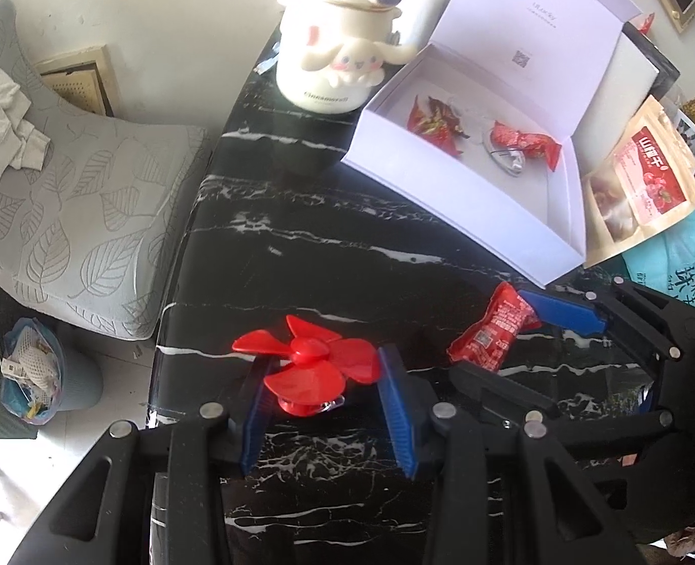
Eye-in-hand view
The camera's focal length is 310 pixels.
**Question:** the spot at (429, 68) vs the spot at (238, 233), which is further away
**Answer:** I think the spot at (429, 68).

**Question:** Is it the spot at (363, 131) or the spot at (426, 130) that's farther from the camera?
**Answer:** It's the spot at (426, 130).

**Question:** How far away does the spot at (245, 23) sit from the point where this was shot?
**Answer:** Approximately 413 mm.

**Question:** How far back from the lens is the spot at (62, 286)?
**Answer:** It's 373 mm away.

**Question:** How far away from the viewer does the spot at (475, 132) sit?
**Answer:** It's 308 mm away.

